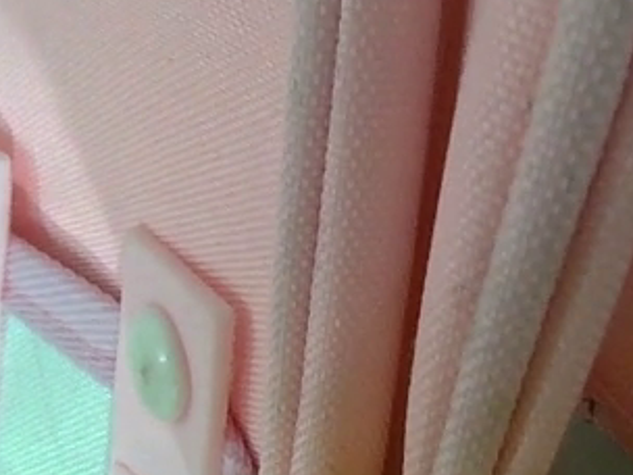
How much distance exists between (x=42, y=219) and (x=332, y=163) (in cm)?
7.1

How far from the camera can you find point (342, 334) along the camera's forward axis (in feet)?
0.241

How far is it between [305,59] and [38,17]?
0.068 metres

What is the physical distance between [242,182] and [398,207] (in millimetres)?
31

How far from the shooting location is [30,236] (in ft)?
0.427

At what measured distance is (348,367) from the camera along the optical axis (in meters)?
0.075

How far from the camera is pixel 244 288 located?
9.7 centimetres

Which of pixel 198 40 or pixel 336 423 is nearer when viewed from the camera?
pixel 336 423

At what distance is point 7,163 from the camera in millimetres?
128

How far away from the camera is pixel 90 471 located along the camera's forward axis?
0.400 ft

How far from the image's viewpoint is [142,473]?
109 mm

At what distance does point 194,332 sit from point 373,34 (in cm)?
4.8

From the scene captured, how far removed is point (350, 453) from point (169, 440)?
3.5cm

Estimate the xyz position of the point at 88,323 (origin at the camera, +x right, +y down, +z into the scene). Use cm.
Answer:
(-3.2, 1.2, 12.0)

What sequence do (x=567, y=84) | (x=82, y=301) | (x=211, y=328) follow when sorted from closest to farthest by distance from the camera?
(x=567, y=84), (x=211, y=328), (x=82, y=301)

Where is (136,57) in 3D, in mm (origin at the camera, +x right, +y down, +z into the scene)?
(-23, -23, 110)

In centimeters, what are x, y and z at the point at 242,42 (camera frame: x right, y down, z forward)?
(-0.8, -2.2, 9.6)

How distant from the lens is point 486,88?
0.199ft

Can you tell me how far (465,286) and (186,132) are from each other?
52 mm

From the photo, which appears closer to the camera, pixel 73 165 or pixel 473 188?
pixel 473 188

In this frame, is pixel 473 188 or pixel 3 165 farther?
pixel 3 165

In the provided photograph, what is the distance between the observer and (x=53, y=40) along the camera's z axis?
122 millimetres

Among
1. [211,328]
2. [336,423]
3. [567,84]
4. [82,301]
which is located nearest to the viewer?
[567,84]
